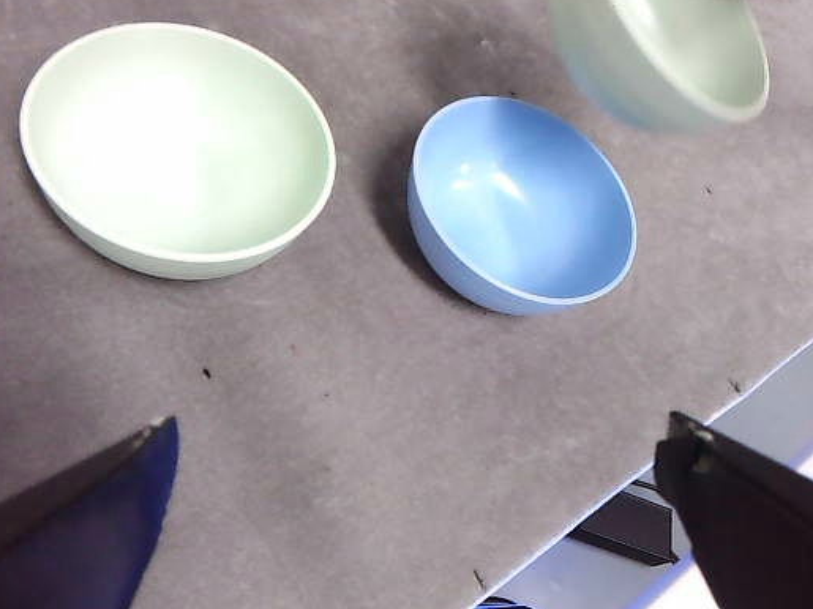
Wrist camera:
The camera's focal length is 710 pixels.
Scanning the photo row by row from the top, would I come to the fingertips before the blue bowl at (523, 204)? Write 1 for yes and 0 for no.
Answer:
0
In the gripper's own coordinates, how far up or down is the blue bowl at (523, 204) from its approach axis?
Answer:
3.3 cm down
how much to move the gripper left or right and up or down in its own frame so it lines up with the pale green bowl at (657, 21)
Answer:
13.9 cm to the right; 7.4 cm up
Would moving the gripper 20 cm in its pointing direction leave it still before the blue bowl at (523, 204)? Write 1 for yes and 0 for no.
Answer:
1
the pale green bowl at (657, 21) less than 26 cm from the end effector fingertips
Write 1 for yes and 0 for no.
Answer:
0
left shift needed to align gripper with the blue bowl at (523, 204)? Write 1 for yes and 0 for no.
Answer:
0
